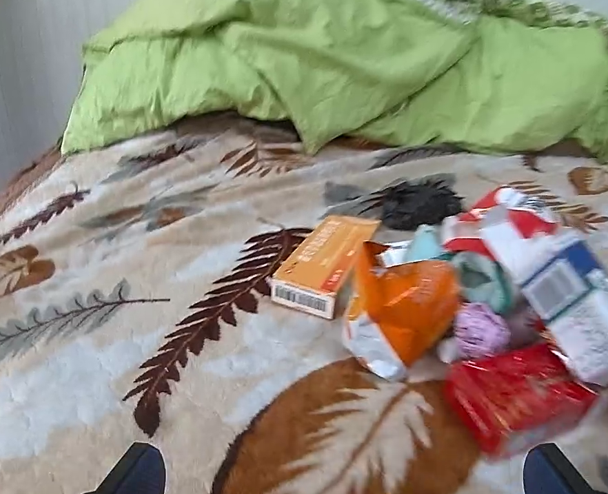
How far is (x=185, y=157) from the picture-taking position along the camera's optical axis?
22.58 inches

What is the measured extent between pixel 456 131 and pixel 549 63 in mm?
225

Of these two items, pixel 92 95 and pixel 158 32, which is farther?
pixel 92 95

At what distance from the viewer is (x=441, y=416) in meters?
0.20

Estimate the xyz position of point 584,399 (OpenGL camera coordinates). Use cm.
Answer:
(14.9, -7.6, -17.9)

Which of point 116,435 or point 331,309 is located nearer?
point 116,435

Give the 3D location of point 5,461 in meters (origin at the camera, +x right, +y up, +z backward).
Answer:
(-0.179, -0.112, -0.177)

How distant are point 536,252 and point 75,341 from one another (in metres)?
0.30

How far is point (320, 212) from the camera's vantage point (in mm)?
416

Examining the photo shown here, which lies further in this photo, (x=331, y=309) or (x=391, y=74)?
(x=391, y=74)

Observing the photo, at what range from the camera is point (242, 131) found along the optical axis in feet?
2.09

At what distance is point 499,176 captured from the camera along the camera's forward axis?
51.3 cm

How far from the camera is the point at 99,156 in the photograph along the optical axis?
2.056 ft

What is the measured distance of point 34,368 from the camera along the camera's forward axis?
0.24 metres

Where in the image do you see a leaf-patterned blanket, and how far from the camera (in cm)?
[140, 388], 22.8 cm

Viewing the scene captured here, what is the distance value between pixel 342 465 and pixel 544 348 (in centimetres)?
13.6

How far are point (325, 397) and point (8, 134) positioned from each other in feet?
3.69

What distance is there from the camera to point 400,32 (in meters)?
0.59
